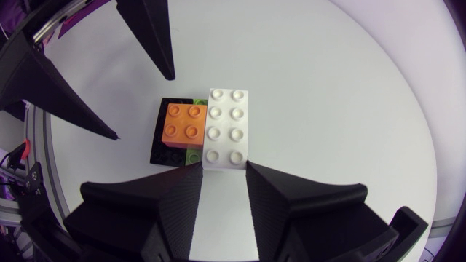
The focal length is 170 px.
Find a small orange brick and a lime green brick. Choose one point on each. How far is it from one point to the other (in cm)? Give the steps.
Small orange brick: pixel (185, 118), depth: about 12.9 cm
Lime green brick: pixel (193, 153), depth: about 13.5 cm
Gap across the image: about 2.9 cm
Depth gap = 13.5 - 12.9 = 0.6 cm
Total distance = sqrt(gap across the image^2 + depth gap^2) = sqrt(2.9^2 + 0.6^2) = 3.0 cm
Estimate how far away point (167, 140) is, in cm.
12.2
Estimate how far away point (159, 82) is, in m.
0.216
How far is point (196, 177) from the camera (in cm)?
9.4
